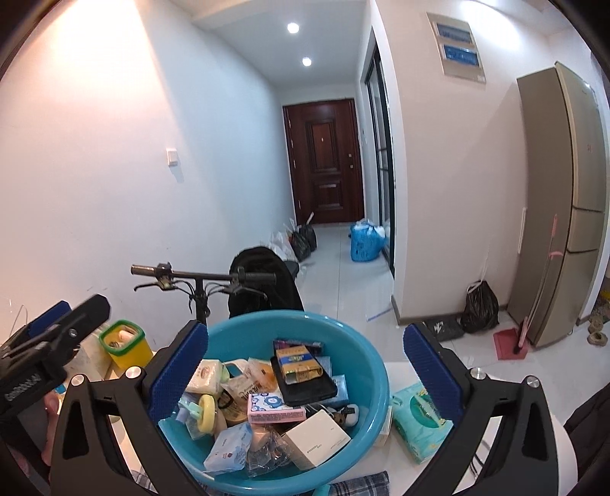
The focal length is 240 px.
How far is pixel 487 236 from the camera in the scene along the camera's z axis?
3.762 feet

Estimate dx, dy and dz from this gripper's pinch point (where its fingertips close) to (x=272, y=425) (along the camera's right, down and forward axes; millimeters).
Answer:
(-39, 174, 104)

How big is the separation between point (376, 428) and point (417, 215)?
4.004ft

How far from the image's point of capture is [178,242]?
1.14 m

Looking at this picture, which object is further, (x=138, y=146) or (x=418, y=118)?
(x=418, y=118)

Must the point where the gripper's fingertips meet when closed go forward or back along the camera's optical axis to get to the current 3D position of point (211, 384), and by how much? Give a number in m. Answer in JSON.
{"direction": "forward", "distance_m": 0.135}

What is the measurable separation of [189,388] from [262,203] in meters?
2.31

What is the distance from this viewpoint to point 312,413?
0.24 metres

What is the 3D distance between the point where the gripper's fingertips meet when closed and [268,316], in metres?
0.32

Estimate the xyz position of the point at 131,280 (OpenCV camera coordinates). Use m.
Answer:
(-0.732, 0.106, 0.799)

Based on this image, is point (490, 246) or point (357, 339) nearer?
point (357, 339)

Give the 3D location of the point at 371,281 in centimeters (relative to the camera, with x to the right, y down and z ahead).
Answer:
(62.1, 24.5, 209.8)

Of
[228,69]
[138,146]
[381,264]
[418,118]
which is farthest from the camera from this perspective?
[381,264]

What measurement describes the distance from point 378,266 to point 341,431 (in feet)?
7.46

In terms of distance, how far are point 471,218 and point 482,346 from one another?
0.80 metres

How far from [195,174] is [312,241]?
1840 mm

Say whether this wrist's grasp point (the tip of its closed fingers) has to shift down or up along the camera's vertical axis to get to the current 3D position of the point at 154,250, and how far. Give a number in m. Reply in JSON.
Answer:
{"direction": "up", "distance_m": 0.059}

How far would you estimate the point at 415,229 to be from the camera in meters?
1.23

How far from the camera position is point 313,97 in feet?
10.40

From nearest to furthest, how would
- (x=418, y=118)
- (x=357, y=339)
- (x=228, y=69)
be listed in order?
(x=357, y=339) → (x=418, y=118) → (x=228, y=69)

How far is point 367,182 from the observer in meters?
3.29

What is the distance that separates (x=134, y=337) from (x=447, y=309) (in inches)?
66.67

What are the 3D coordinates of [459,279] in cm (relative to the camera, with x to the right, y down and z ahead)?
(101.6, 15.8, 128.4)

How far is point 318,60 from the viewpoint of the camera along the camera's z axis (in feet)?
6.87

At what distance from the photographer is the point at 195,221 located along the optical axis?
1289mm

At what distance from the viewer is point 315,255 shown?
2.86 meters
